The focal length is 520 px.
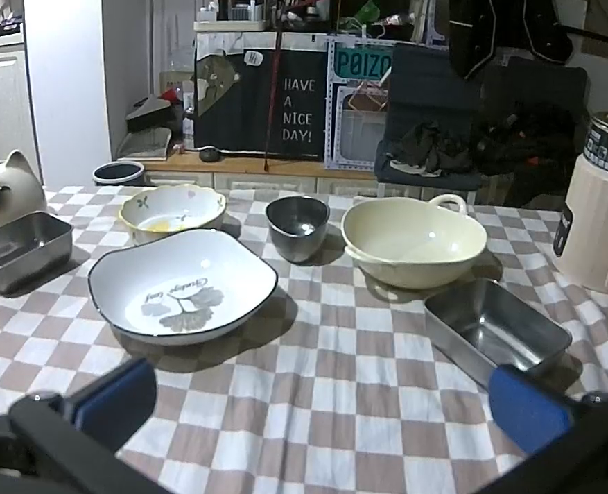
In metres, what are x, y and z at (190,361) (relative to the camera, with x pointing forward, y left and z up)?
(0.465, 0.106, -0.107)

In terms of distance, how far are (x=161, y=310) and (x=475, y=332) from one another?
1.076 ft

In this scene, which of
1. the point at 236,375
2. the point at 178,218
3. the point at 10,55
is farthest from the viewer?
the point at 10,55

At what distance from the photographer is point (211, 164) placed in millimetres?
2314

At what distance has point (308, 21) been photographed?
2.088 metres

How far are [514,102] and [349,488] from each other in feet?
6.523

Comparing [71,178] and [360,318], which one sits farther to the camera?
[71,178]

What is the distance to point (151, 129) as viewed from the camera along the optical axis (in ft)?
8.066

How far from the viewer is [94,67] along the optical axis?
207.5 cm

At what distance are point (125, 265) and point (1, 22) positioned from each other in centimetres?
235.3

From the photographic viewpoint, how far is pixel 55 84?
2.114 m

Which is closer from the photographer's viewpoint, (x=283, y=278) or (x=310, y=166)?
(x=283, y=278)

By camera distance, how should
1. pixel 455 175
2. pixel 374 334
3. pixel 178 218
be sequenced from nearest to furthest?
1. pixel 374 334
2. pixel 178 218
3. pixel 455 175

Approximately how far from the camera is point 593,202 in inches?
21.64

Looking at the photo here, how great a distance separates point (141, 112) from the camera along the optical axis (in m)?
2.410

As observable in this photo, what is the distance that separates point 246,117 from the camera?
7.438 ft

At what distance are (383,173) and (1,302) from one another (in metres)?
1.497

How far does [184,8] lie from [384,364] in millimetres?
2389

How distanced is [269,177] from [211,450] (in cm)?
197.5

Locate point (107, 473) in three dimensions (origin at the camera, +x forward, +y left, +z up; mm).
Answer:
(64, 28, -32)

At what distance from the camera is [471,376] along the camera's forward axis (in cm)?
44.7

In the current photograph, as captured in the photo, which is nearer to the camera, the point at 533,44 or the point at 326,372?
the point at 326,372

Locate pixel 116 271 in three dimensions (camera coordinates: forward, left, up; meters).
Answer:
(0.543, 0.208, -0.027)
